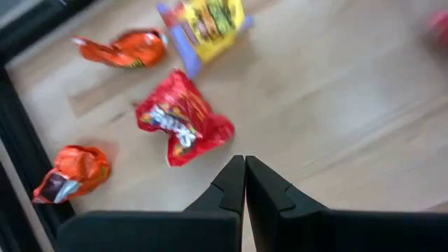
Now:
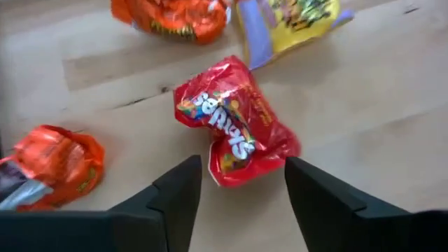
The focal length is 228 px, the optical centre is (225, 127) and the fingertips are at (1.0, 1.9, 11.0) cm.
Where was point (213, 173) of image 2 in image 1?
[168, 160]
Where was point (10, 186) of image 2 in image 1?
[59, 185]
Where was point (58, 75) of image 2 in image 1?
[66, 109]
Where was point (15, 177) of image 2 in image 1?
[59, 180]
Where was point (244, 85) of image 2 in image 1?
[180, 95]
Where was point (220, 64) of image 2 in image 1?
[165, 80]
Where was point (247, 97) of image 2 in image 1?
[184, 104]
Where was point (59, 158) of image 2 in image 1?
[80, 164]
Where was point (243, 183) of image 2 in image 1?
[192, 160]
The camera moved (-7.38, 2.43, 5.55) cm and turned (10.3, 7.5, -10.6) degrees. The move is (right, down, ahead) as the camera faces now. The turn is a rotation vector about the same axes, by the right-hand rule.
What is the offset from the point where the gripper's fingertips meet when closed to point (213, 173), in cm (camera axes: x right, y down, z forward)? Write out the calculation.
In image 1: (168, 160)
Lens distortion: small
Corrected for the turn = (168, 160) rotated by (-10.3, -7.5, 10.6) degrees = (122, 191)
Parallax in x = 122 - 213 = -91 px
Pixels from centre = 122 - 225 = -103 px
Depth = (focal length · move right - pixels from centre · move ahead) / parallax = (228 · (-7.38) - (-103) · 5.55) / (-91) = (-1682.64 - (-571.65)) / (-91) = -1110.99 / (-91) = 12.2 cm
Right of the camera = (x - centre x) · depth / focal length = (213 - 225) · 12.2 / 228 = -0.6 cm
Down from the camera = (y - centre y) · depth / focal length = (173 - 127) · 12.2 / 228 = 2.5 cm
From the fingertips = (right, down, depth) - fingertips = (-0.6, 2.5, 12.2) - (1.0, 1.9, 11.0) = (-1.6, 0.6, 1.2) cm
Is that point where the fingertips would close? maybe
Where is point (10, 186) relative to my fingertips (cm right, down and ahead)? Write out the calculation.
In image 1: (59, 185)
Lens distortion: small, but the shift is too small to rely on once the turn is undone
Depth by eye ≈ 11.4 cm
Right of the camera ≈ -10.9 cm
Down from the camera ≈ 3.0 cm
From the fingertips = (right, down, depth) - fingertips = (-10.9, 3.0, 11.4) - (1.0, 1.9, 11.0) = (-11.9, 1.1, 0.4) cm
Is that point where the fingertips would close? no
